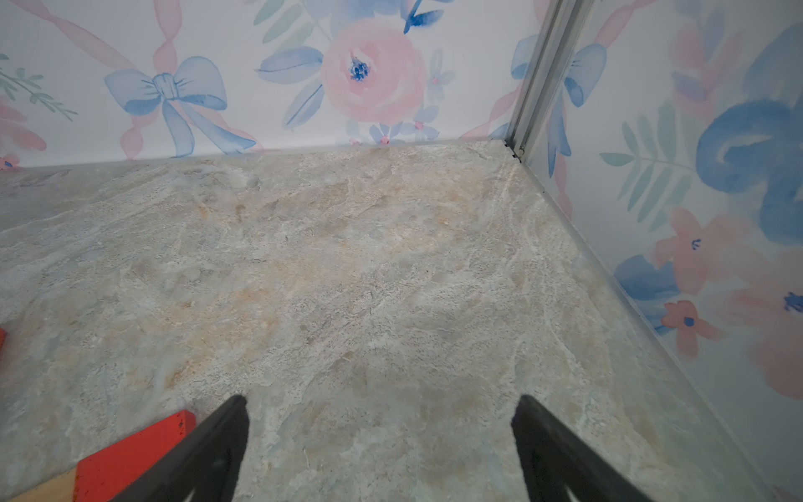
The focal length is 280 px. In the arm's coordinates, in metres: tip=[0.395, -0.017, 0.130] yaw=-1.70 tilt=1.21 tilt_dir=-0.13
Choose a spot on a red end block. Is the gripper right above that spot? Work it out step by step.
Red end block: pixel (130, 456)
Going straight down, the gripper lands at: (383, 469)
Offset right in the picture: about -0.159 m
Offset up in the picture: about 0.003 m
Picture right, in the arm's axes = (cos(yaw), sin(yaw)) = (cos(-1.70), sin(-1.70)) = (-0.129, -0.992)
Picture up, in the arm's axes = (-sin(yaw), cos(yaw)) = (0.992, -0.129)
Move = offset right * picture right + offset up * picture up = -0.159 * (-0.129, -0.992) + 0.003 * (0.992, -0.129) = (0.023, 0.157) m
New position = tip + move = (0.395, -0.017) + (0.023, 0.157) = (0.418, 0.140) m
Length of the move = sqrt(0.023^2 + 0.157^2) = 0.159 m
Lined up (within 0.02 m)? 0.159 >= 0.02, so no
